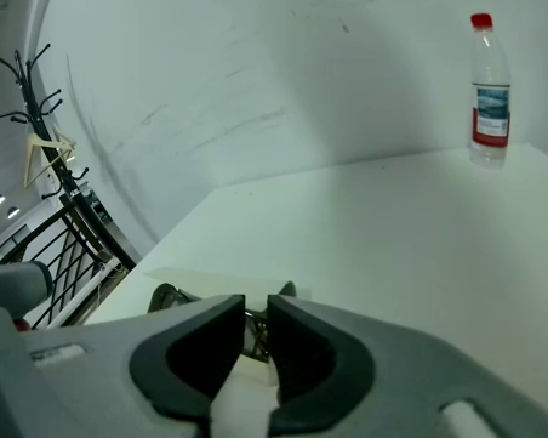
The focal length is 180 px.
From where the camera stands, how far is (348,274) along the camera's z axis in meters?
0.19

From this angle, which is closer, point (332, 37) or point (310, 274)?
point (310, 274)

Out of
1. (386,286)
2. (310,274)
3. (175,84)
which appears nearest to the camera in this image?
(386,286)

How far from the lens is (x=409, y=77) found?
0.773ft

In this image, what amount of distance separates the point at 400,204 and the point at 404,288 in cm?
12.8

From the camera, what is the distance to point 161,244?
359mm

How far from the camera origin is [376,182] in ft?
0.96

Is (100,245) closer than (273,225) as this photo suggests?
No

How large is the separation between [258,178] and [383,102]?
33.5 cm

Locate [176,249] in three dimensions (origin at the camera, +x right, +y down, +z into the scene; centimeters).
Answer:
(-18.9, 6.3, 32.8)

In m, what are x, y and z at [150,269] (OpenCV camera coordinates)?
(-0.226, 0.100, 0.295)

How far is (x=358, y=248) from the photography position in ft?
0.69

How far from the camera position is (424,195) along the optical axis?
22.6 cm

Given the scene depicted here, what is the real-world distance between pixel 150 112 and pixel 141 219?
0.66 meters

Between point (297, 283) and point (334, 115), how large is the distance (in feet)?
1.04

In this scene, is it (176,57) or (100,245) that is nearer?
(176,57)

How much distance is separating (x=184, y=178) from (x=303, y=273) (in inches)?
20.99

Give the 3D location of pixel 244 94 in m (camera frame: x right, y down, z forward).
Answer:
(-0.062, -0.277, 0.348)

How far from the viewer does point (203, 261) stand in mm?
279

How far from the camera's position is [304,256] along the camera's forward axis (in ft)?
0.75

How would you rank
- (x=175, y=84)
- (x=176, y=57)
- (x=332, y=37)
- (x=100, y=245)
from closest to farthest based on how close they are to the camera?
(x=332, y=37), (x=176, y=57), (x=175, y=84), (x=100, y=245)

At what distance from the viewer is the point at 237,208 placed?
15.21 inches

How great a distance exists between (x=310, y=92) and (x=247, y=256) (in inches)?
12.83
